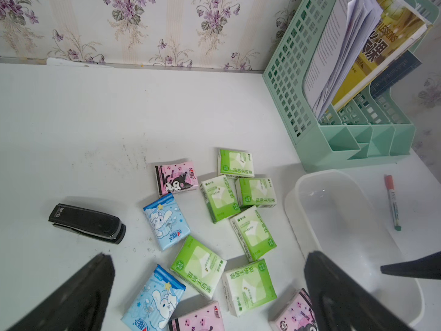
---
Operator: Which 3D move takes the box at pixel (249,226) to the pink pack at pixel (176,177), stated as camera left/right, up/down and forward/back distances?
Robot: left 13.4 cm, up 8.3 cm, forward 0.7 cm
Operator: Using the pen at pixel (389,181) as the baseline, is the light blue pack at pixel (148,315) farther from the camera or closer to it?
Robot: closer
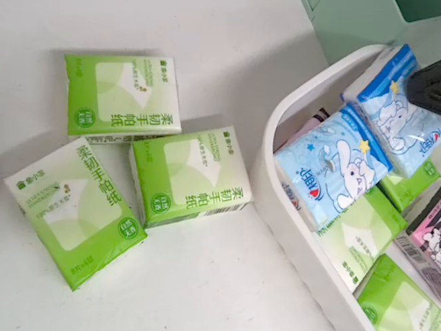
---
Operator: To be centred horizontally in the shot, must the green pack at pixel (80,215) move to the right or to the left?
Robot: right
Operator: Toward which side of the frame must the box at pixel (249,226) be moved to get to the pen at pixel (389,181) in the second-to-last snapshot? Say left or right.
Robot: right
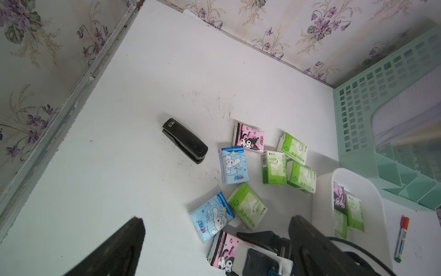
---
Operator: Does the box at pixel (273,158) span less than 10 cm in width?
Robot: yes
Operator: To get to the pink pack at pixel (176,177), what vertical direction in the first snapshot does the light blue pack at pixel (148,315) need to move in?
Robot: up
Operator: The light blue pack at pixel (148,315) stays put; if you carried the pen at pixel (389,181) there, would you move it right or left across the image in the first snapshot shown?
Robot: left
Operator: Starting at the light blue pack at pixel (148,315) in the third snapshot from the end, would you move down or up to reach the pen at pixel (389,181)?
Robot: up
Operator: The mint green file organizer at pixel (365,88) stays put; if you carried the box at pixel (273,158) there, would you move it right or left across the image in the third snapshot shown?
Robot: right
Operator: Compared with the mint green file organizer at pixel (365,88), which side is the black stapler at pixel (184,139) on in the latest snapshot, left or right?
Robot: left
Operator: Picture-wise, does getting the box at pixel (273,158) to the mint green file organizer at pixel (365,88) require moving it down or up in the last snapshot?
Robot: up
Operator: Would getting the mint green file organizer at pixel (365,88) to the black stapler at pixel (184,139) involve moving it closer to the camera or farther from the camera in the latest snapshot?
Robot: closer
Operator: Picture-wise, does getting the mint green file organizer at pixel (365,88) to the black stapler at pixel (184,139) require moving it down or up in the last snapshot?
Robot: down
